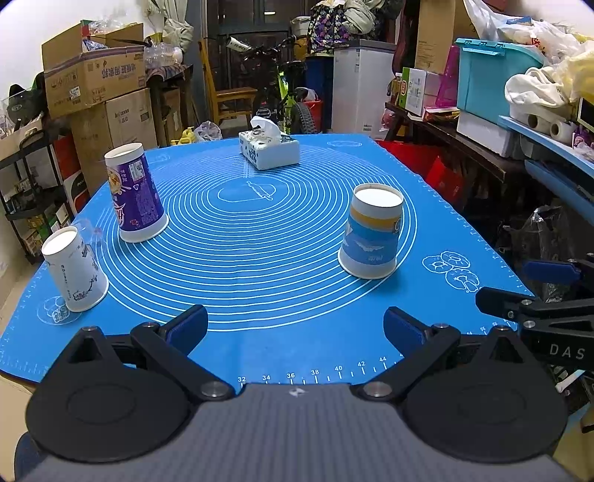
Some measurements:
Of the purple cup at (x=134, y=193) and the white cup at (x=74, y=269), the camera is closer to the white cup.
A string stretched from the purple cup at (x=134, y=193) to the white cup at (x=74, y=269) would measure 129 millimetres.
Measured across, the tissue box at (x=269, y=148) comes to 86 millimetres.
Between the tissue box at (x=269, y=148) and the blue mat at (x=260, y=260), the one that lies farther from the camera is the tissue box.
